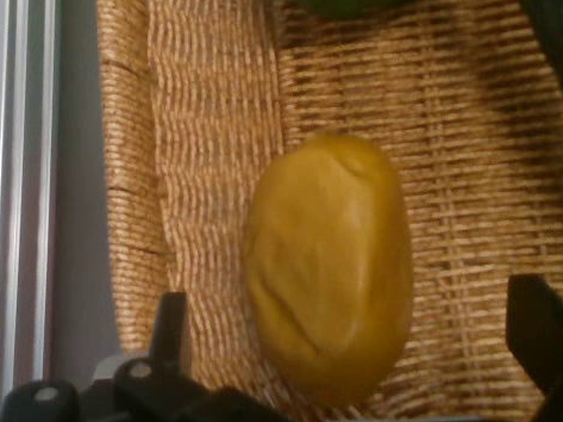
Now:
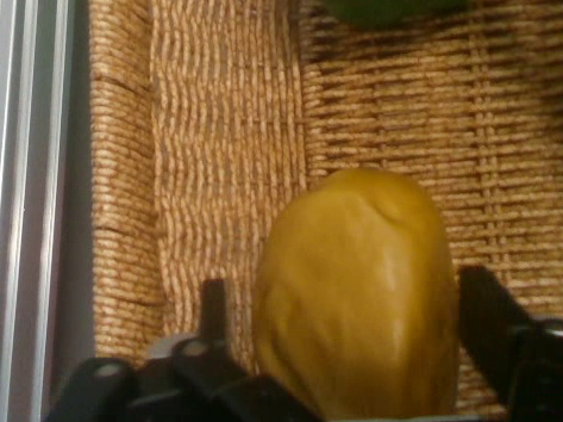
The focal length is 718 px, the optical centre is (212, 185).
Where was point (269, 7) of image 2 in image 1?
[247, 1]
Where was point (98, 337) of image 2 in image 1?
[114, 279]
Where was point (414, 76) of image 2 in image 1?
[373, 58]
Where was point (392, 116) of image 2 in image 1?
[355, 92]
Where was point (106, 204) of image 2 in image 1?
[117, 168]
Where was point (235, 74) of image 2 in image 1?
[219, 59]
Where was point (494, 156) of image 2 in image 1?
[440, 123]
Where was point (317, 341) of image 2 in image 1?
[297, 273]
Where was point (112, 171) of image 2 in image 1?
[121, 140]
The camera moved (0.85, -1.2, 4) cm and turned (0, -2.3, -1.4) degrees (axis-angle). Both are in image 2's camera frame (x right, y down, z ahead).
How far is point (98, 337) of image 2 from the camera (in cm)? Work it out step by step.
Match in image 1: (114, 279)
Lens distortion: small
With the camera's turn undone = (114, 279) rotated by (0, 2.3, 1.4) degrees = (141, 276)
Disparity in y = 276 - 337 = -61 px
Pixels from centre = 276 - 185 = 91 px
Depth = (focal length * move down - pixels from centre * move ahead) / disparity = (718 * (-1.2) - 91 * 4) / (-61) = (-861.6 - 364) / (-61) = -1225.6 / (-61) = 20.1 cm
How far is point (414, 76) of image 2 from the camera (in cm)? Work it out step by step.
Match in image 1: (373, 58)
Lens distortion: small
With the camera's turn undone = (373, 58) rotated by (0, 2.3, 1.4) degrees = (407, 61)
Disparity in y = 61 - 76 = -15 px
Pixels from centre = 61 - 185 = -124 px
Depth = (focal length * move down - pixels from centre * move ahead) / disparity = (718 * (-1.2) - (-124) * 4) / (-15) = (-861.6 - (-496)) / (-15) = -365.6 / (-15) = 24.4 cm
